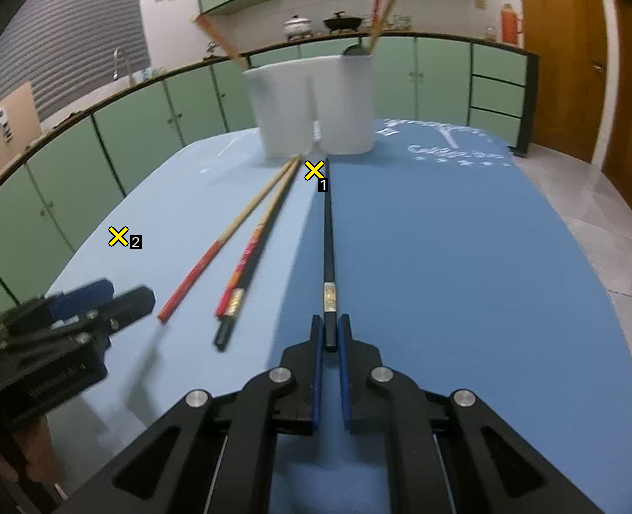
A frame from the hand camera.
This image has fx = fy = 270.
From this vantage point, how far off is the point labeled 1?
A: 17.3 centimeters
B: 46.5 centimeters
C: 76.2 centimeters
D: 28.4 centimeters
D
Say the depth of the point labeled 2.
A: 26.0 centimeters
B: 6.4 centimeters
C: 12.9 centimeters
A
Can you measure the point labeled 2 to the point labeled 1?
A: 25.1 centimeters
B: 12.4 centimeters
A
